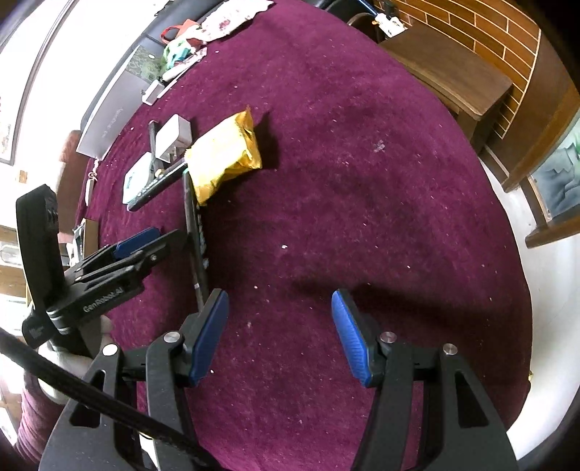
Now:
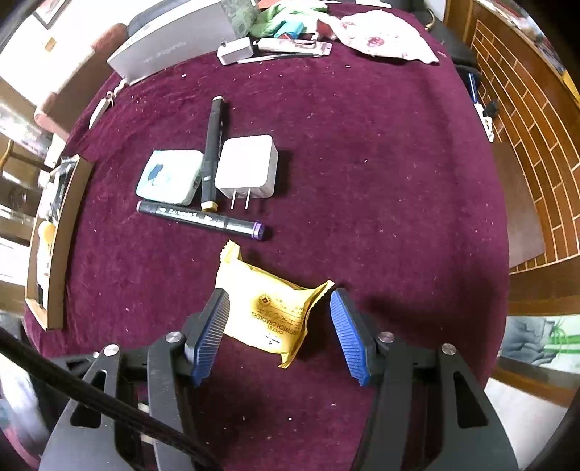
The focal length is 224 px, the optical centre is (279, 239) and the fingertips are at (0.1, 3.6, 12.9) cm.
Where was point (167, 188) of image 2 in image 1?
[137, 182]
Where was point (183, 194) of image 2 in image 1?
[145, 177]
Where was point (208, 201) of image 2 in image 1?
[158, 170]
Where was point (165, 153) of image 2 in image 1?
[131, 169]
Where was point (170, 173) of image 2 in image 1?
[136, 174]
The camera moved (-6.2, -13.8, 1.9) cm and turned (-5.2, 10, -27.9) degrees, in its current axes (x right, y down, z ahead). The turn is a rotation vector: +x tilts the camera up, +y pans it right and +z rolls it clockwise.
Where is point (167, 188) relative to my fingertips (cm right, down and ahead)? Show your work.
In image 1: (137, 182)
Lens distortion: too large to triangulate
Estimated depth ≈ 18.9 cm
Right of the camera ≈ -10.6 cm
Down from the camera ≈ -4.8 cm
Offset = (right, down, depth) - fingertips = (-10.6, -4.8, 18.9) - (0.1, 3.6, 12.9) = (-10.7, -8.4, 6.0) cm
Would closing now pinch that exact spot? no
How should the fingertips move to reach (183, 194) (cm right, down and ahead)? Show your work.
In image 1: (145, 177)
Lens distortion: too large to triangulate
Estimated depth ≈ 18.3 cm
Right of the camera ≈ -8.5 cm
Down from the camera ≈ -4.1 cm
Offset = (right, down, depth) - fingertips = (-8.5, -4.1, 18.3) - (0.1, 3.6, 12.9) = (-8.6, -7.7, 5.4) cm
Would closing now pinch that exact spot? no
